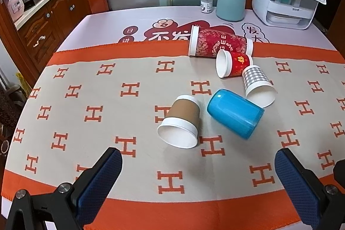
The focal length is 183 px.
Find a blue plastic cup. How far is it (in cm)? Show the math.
Location: (234, 113)
Endpoints: (211, 98), (256, 125)
Size in pixels = √((256 - 211)² + (125 - 98)²) = 52 px
Real size ≈ 10.5 cm
Depth = focal length · real size / size in pixels = 183 · 10.5 / 52 = 37.0 cm
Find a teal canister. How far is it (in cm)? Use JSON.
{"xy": [231, 1], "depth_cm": 60.6}
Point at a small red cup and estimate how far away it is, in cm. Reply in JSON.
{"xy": [232, 63], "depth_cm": 43.0}
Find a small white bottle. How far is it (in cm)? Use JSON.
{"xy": [206, 1], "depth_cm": 67.1}
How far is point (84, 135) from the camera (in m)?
0.354
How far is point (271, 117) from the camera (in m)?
0.404
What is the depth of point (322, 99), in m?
0.447
